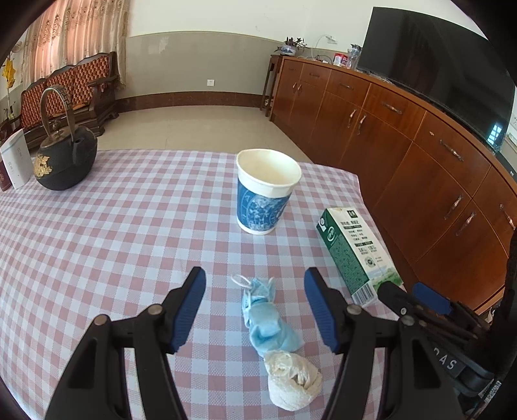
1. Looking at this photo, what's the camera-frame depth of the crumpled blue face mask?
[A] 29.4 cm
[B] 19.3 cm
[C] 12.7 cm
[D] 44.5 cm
C
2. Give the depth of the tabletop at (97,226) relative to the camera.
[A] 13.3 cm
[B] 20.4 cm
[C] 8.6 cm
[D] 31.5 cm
B
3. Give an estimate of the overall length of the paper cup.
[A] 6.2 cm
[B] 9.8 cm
B
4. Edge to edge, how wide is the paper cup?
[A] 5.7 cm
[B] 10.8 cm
A
